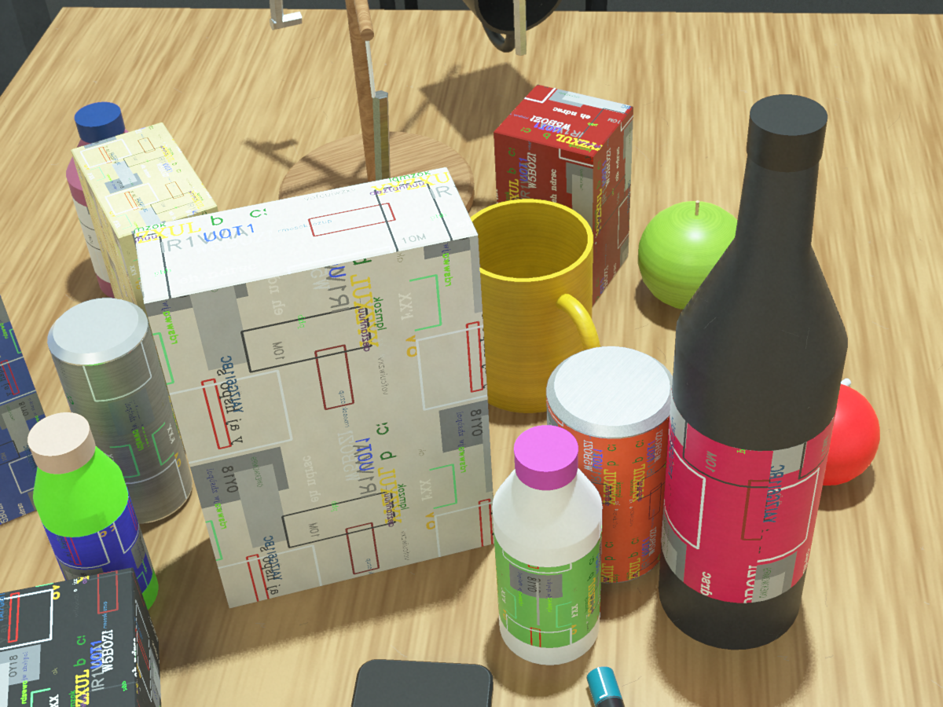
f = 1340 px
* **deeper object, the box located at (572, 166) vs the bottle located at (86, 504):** box
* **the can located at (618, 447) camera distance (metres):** 0.66
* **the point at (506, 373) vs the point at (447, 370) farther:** point at (506, 373)
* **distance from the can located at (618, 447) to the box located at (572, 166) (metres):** 0.24
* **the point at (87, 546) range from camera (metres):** 0.69
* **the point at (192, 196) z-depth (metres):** 0.74
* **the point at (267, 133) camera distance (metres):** 1.09
